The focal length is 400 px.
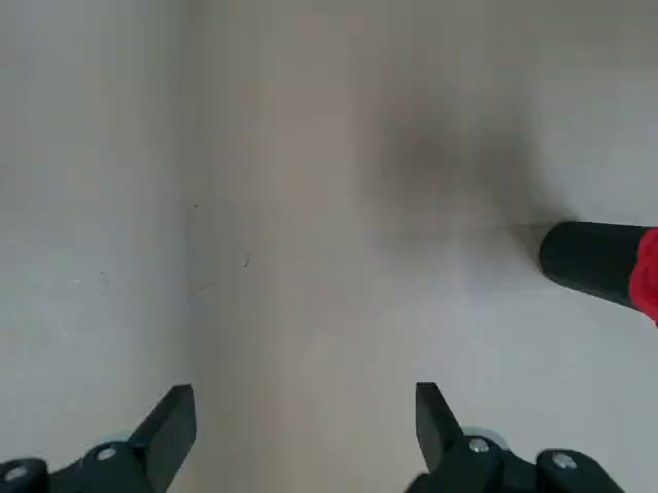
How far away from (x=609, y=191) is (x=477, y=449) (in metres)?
0.60

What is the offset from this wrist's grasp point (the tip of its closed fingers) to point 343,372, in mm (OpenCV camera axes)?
(28, 122, 411)

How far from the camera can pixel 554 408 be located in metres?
0.60

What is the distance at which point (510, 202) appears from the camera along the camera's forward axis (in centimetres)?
55.4

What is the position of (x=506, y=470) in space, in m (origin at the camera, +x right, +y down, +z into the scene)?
(0.041, 0.052, 0.092)

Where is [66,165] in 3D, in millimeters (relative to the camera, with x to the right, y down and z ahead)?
(-339, -106, 507)

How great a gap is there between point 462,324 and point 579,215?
0.23 meters

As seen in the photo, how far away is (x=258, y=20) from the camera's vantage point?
0.50m

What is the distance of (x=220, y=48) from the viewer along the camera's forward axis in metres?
0.50

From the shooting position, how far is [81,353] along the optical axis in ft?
1.76

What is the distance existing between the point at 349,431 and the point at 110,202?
458 millimetres

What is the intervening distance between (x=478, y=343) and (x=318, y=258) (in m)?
0.27

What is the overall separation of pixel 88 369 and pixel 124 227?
0.20 m

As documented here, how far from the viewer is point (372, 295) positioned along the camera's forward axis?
556 mm

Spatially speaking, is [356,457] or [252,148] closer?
[252,148]

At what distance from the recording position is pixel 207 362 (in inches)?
21.69

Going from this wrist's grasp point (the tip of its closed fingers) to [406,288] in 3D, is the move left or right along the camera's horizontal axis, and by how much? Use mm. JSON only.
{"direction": "right", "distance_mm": 115}

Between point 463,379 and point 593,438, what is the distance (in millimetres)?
234

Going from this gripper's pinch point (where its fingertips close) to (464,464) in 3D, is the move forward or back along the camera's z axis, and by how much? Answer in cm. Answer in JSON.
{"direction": "back", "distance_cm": 6.4}

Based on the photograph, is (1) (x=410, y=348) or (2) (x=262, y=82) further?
(1) (x=410, y=348)

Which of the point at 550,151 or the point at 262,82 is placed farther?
the point at 550,151

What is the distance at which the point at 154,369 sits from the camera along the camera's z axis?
1.794 feet

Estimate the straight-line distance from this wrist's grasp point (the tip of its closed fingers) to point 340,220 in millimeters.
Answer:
396

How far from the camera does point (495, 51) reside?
52.8 cm

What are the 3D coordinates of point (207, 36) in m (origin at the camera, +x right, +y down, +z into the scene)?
(-0.156, -0.269, 0.500)
